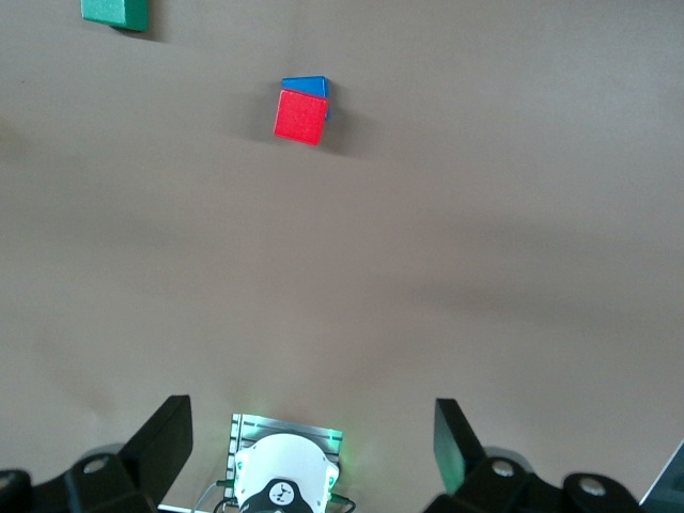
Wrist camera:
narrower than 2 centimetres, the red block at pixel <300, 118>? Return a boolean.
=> false
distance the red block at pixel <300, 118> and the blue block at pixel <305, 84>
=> 5.8 centimetres
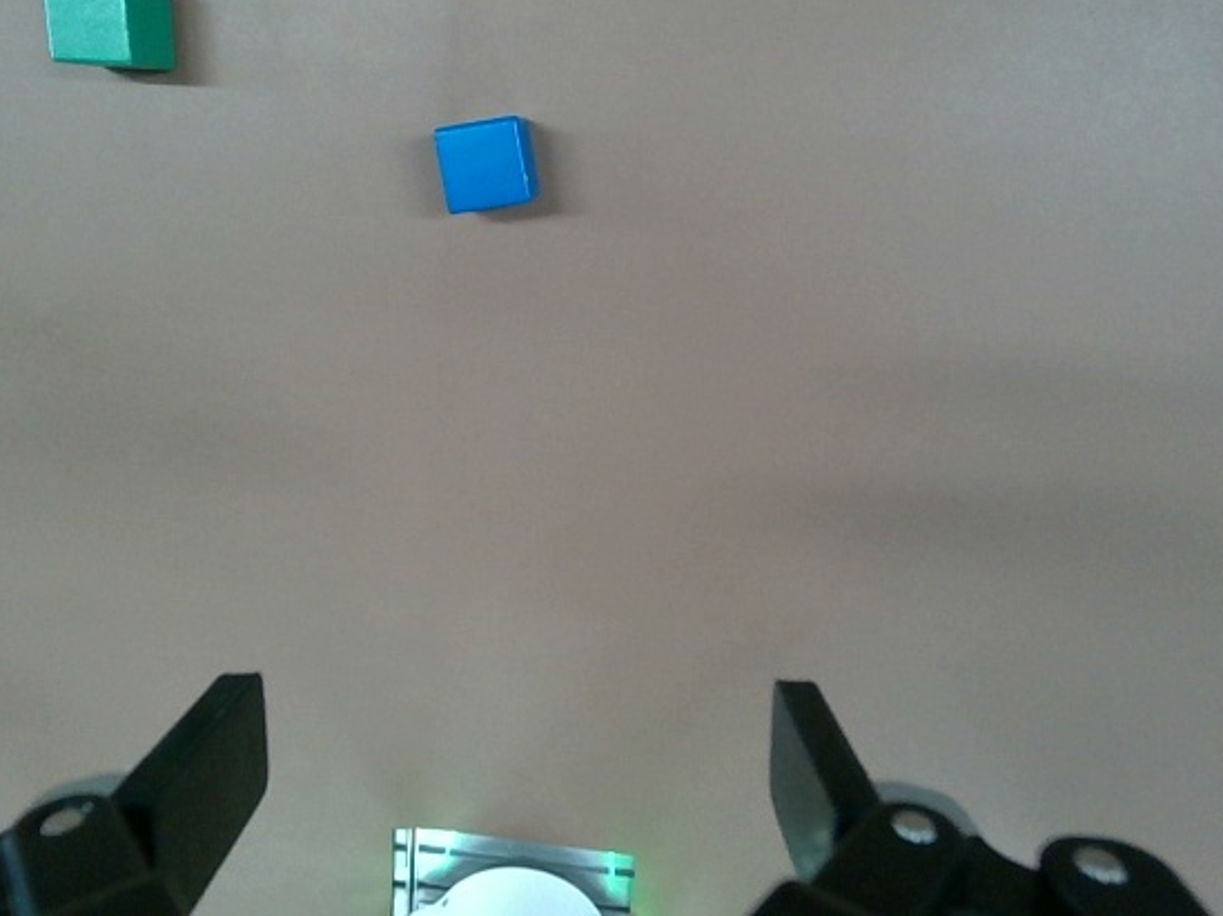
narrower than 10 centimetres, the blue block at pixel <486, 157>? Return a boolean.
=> true
